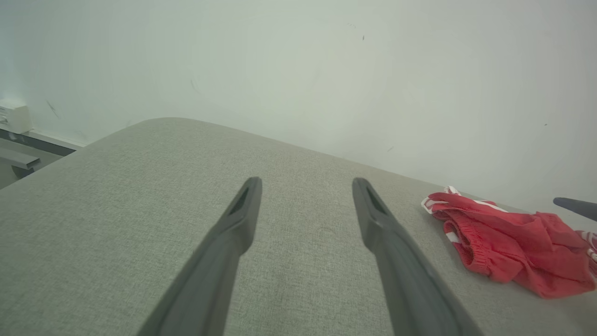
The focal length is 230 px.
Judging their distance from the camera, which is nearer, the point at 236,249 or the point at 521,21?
the point at 236,249

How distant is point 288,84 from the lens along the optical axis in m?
0.602

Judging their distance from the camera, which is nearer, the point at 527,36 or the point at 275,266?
the point at 275,266

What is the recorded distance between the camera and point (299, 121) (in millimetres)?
648

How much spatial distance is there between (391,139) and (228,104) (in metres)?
0.476

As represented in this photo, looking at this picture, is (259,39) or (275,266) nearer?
(275,266)

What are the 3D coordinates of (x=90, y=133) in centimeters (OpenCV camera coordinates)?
(-68.4, -14.6, 71.1)

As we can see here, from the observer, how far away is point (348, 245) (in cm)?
26.2

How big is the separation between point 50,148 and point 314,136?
92.2 centimetres

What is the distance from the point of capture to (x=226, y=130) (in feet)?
1.549

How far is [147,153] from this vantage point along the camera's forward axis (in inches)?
13.00

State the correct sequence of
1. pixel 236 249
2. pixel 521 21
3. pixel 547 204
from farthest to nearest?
pixel 547 204
pixel 521 21
pixel 236 249

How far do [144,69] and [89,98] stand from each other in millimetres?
223

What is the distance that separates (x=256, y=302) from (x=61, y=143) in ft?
3.198

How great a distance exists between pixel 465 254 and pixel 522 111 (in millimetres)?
573

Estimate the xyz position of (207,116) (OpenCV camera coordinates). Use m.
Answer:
(-0.269, -0.179, 0.659)

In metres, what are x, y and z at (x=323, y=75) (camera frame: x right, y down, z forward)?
(0.065, -0.267, 0.586)

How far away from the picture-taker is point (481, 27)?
0.502 metres

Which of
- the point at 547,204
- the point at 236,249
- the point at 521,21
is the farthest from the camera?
the point at 547,204

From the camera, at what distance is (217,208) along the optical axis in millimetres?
263

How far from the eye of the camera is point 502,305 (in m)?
0.245

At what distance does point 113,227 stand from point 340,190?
11.19 inches

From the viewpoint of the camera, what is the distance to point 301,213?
0.286 m
